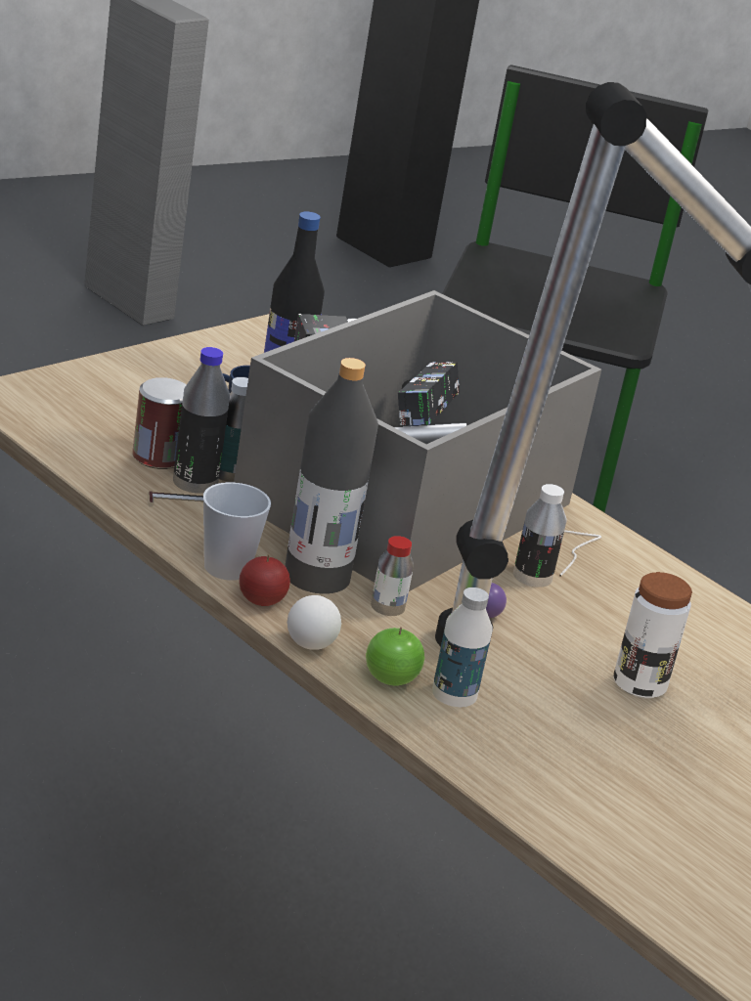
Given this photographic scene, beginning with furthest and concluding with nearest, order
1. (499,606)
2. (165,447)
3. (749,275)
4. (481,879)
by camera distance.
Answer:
1. (481,879)
2. (165,447)
3. (499,606)
4. (749,275)

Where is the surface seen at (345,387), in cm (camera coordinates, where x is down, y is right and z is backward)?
(-13.9, -3.7, -240.4)

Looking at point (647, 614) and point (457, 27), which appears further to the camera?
point (457, 27)

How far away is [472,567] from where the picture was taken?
2.38m

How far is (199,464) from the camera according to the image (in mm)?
2669

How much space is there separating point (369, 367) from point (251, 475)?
27.0 cm

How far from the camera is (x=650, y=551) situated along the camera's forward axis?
2750 mm

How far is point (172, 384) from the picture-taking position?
2.72 metres

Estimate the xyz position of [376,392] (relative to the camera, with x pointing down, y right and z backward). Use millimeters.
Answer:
(-157, 2, -2848)

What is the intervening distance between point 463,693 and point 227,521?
1.229 feet

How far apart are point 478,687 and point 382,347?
64.5 cm

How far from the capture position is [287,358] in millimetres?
2631

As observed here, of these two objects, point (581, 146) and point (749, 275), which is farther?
point (581, 146)

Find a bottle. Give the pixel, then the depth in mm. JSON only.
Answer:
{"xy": [332, 485], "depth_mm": 2440}

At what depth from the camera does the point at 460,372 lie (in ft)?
9.43

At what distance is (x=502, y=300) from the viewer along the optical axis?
3.95 meters

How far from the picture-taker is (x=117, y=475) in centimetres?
270.0

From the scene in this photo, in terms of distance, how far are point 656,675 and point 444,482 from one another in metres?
0.37
